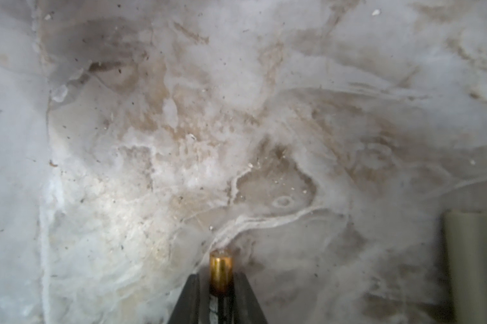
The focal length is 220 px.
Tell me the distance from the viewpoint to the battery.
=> 3.7 inches
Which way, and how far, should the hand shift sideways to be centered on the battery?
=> Right by 0.1 inches
